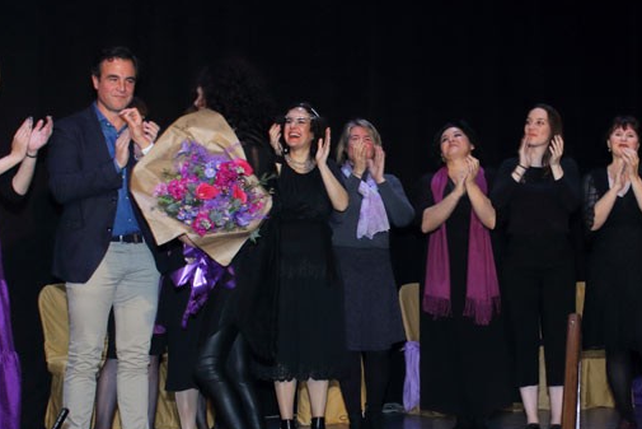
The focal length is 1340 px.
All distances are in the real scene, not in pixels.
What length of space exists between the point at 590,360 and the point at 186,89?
2733 millimetres

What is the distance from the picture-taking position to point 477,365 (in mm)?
5651

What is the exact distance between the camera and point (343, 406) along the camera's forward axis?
708cm

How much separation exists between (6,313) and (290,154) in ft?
4.15

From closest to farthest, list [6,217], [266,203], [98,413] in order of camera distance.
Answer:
1. [266,203]
2. [98,413]
3. [6,217]

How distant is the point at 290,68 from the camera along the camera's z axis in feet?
23.3

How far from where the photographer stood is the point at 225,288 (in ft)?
13.8

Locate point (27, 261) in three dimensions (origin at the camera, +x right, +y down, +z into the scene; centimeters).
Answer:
(-138, 22, 641)

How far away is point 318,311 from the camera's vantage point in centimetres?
524

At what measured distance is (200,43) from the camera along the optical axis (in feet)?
22.4

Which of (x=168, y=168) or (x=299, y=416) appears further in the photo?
(x=299, y=416)

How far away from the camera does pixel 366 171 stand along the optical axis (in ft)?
18.2

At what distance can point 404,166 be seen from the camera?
7.51m

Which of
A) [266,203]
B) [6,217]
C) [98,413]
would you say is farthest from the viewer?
[6,217]

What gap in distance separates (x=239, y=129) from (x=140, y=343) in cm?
86

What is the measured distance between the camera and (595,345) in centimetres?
561

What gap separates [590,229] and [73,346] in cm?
221

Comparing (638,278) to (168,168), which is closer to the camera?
(168,168)

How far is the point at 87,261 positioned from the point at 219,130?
26.7 inches

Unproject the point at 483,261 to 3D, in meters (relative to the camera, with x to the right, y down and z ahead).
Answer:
(0.69, 0.20, 5.67)

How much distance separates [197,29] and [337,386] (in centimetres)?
194

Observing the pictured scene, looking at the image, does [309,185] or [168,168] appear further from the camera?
[309,185]

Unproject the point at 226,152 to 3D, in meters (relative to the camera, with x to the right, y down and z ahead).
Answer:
(-0.30, -0.20, 4.32)
